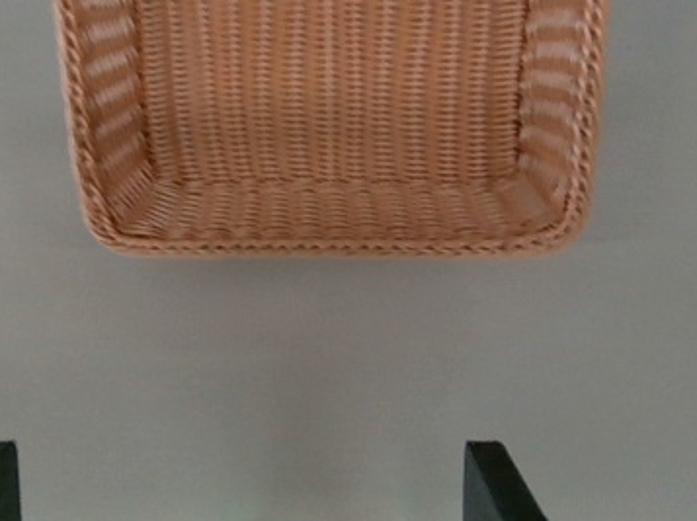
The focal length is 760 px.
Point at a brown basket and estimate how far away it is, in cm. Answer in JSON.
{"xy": [317, 65], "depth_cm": 53.8}
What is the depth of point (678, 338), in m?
0.591
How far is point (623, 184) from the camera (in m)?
0.557
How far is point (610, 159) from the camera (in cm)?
55.2
